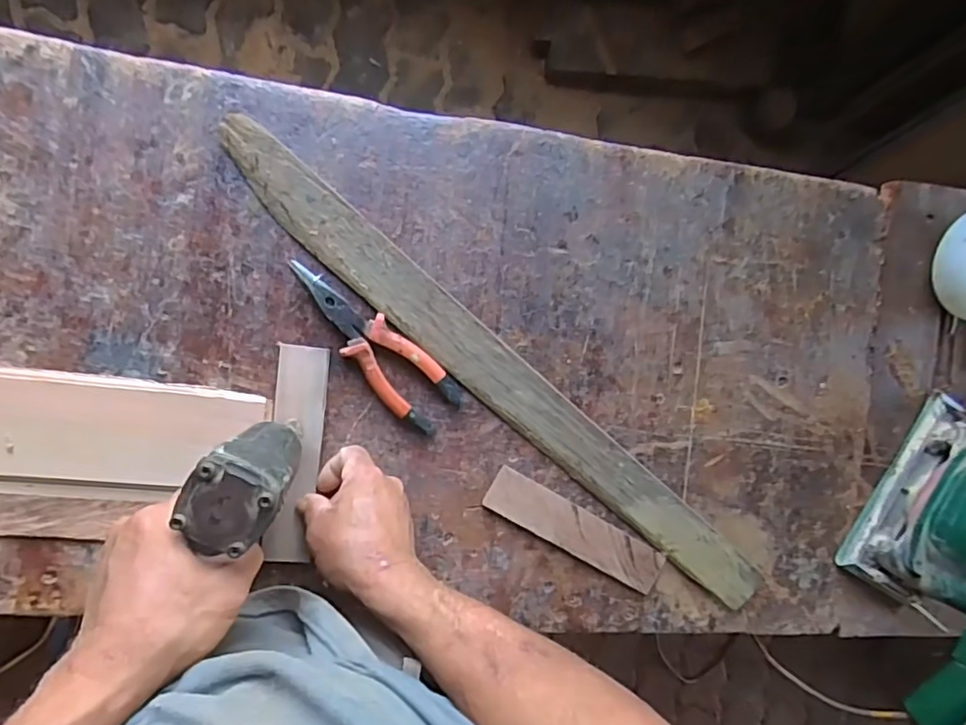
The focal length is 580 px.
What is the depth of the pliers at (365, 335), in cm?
51.8
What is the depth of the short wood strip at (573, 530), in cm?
56.3
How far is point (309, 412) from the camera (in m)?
0.512
